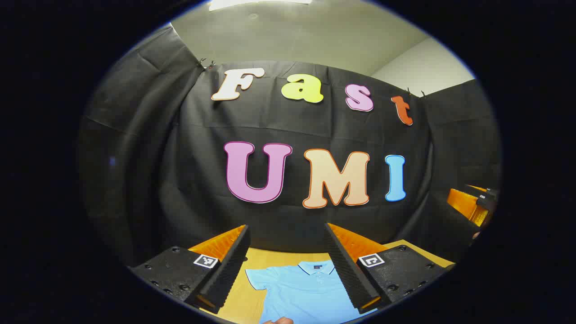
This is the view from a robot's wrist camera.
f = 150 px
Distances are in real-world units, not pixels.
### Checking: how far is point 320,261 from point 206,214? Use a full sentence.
A string stretched from point 320,261 to point 206,214 would measure 62.2 centimeters.

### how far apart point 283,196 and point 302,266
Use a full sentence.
Measured point to point, point 283,196 and point 302,266 are 37.6 centimeters apart.

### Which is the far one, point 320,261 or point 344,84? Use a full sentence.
When point 320,261 and point 344,84 are compared by camera distance, the farther is point 344,84.

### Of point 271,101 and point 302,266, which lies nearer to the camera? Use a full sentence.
Of point 271,101 and point 302,266, the one in front from the camera's view is point 302,266.

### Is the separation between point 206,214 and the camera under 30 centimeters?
No.

